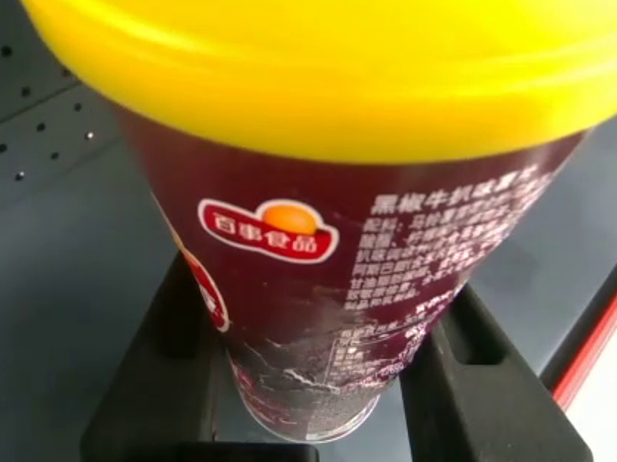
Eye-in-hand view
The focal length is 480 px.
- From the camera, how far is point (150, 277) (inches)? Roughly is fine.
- That's 11 in.
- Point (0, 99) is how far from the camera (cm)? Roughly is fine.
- 23 cm or so.
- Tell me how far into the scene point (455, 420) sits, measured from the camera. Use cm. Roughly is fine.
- I'd say 8 cm.
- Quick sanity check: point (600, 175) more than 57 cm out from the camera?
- no
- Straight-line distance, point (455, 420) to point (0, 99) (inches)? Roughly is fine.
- Estimated: 10 in.
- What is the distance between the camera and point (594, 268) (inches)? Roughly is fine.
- Roughly 13 in from the viewpoint.
